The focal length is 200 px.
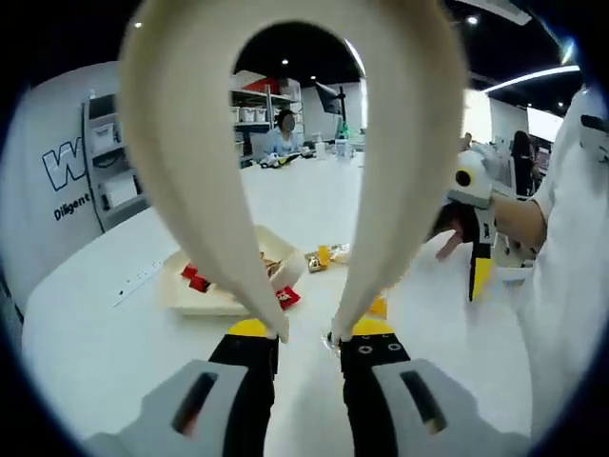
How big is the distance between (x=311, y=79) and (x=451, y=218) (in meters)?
5.21

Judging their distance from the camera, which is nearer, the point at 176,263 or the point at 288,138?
the point at 176,263

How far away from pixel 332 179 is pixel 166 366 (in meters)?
0.77

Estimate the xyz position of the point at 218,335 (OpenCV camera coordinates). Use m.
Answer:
(-0.099, 0.118, 0.182)

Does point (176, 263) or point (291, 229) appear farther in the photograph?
point (291, 229)

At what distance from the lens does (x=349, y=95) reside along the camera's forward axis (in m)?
3.91

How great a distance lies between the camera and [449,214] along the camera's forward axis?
0.24 meters

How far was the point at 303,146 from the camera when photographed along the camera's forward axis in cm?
156.4

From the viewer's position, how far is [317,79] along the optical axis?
3.98 metres

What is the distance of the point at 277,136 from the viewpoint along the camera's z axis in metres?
2.10

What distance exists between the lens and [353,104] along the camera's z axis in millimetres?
3901

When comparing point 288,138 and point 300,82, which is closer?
point 288,138

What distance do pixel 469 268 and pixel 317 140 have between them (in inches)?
49.69

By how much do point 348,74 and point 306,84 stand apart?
1066 mm

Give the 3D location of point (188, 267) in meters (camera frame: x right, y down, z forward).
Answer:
(-0.188, 0.061, 0.271)

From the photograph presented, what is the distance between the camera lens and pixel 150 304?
0.702ft

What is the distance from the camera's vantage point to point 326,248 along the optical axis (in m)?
0.31

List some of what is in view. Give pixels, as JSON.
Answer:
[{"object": "table", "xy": [95, 352]}]
